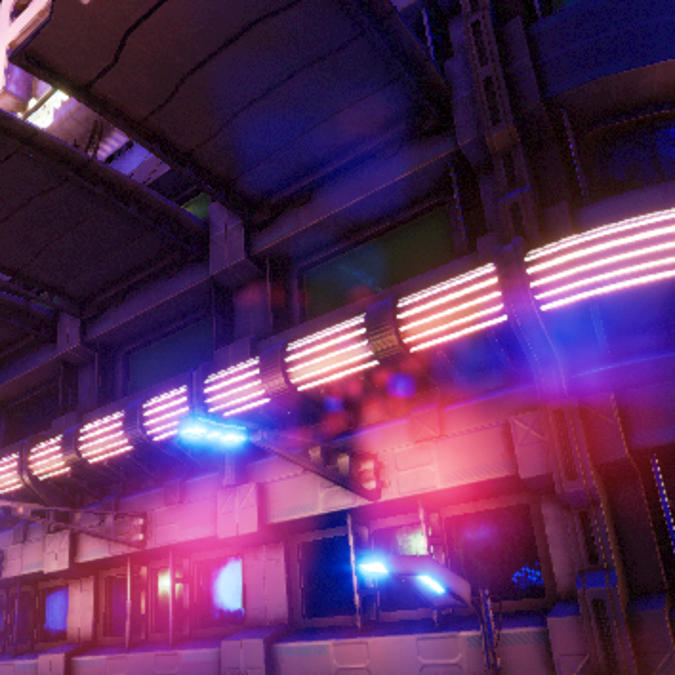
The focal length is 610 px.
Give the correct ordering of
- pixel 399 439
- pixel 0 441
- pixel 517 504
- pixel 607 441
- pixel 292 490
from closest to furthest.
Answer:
pixel 607 441 → pixel 517 504 → pixel 399 439 → pixel 292 490 → pixel 0 441

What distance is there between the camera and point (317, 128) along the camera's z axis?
376 inches

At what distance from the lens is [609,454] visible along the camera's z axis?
20.7 feet

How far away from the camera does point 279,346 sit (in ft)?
28.4

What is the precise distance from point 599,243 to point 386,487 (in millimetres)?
3978

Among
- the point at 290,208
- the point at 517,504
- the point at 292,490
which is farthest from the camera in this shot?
the point at 290,208

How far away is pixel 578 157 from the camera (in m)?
7.89

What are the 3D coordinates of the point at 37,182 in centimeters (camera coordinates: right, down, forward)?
(-477, -241, 1026)

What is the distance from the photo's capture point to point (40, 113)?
1519cm

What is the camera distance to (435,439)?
7766mm

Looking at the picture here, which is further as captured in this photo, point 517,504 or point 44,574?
point 44,574

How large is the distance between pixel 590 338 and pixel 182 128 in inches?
257

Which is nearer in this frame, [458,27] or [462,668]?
[462,668]

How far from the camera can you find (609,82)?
315 inches

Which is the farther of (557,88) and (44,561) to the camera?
(44,561)

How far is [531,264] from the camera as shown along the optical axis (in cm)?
685

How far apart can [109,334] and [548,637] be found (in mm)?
10567

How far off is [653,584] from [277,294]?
7.45m

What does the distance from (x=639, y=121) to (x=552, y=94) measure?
124 centimetres

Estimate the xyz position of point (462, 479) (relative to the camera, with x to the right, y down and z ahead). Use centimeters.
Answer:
(156, 179, 738)

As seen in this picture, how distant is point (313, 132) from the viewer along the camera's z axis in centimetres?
962

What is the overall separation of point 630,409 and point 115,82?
25.2 feet

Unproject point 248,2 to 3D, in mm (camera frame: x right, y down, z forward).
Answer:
(-1030, -3913, 7723)
